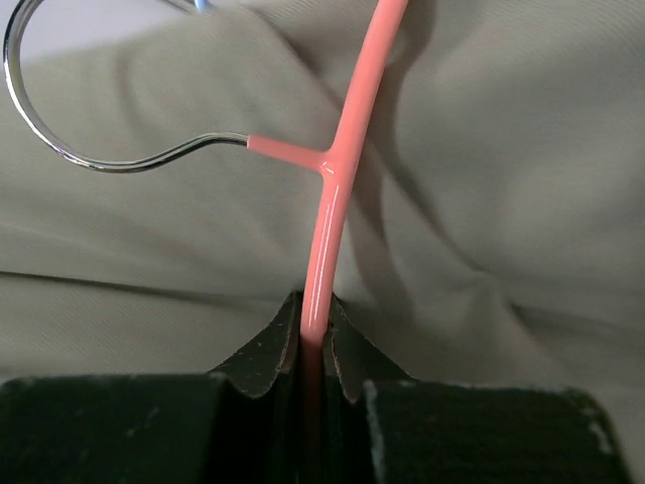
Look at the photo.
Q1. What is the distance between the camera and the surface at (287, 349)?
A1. ~9.1cm

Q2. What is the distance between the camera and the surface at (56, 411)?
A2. ~3.2cm

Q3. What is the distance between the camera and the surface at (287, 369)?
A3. ~8.0cm

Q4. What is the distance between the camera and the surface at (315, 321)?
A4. ~10.9cm

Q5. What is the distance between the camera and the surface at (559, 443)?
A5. ~3.0cm

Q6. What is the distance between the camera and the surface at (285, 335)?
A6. ~10.0cm

